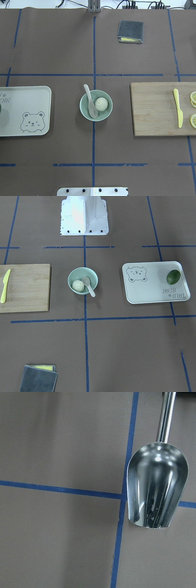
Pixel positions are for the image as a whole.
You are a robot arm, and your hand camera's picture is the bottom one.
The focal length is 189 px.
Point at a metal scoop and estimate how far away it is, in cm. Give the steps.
Pixel: (156, 490)
Edge pixels: (130, 460), (186, 460)
Size in pixels = 186 − 130 = 56 px
Actual size ≈ 8.9 cm
Distance = focal length × actual size ÷ size in pixels = 189 × 8.9 ÷ 56 = 30.0 cm
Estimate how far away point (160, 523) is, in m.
0.322
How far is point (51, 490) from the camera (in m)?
0.367
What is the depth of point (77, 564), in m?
0.356
